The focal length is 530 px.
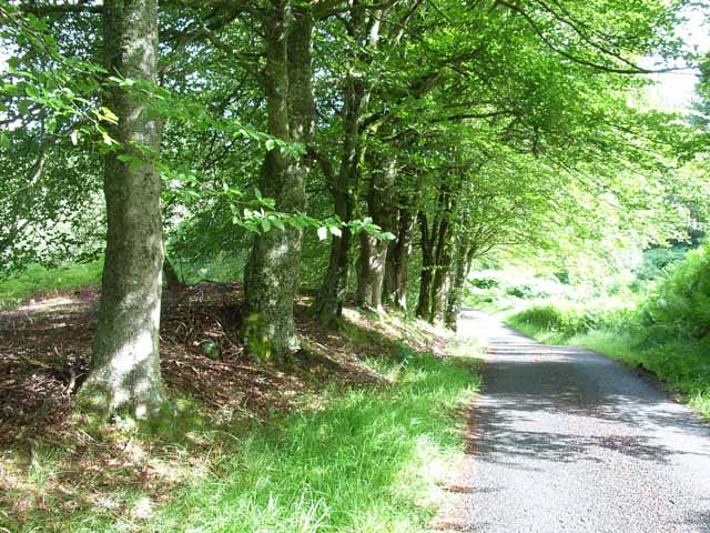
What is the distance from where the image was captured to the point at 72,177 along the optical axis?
763 centimetres

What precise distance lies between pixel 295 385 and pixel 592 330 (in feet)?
58.4

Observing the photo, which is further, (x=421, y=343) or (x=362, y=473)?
(x=421, y=343)

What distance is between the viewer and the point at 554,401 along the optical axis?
8.70 metres

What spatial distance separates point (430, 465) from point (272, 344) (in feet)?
10.6

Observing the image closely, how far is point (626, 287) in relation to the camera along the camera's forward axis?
32656mm

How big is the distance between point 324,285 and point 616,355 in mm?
8824

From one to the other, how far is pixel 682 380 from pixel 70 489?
10028 millimetres

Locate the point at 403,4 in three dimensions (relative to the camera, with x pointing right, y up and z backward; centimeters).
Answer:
(101, 545, -1109)

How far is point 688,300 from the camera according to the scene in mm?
12969

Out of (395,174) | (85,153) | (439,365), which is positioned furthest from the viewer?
(395,174)

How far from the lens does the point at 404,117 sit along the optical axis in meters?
9.55

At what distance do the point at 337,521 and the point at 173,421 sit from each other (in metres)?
2.06

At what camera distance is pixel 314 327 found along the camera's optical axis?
32.8ft

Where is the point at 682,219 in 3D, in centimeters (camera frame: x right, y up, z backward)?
(1012, 146, -1641)

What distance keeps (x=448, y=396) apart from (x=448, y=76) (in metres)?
6.16

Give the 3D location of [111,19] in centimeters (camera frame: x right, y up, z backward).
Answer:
(-218, 221, -475)

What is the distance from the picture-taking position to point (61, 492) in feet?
12.5

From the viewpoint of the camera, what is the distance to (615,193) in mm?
12938

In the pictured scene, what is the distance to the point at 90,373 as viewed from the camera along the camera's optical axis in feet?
15.8

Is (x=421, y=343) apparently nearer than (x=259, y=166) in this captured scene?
No

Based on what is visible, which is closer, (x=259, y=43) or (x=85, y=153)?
(x=85, y=153)

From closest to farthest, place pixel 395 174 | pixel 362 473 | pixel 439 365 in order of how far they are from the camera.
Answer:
pixel 362 473
pixel 439 365
pixel 395 174
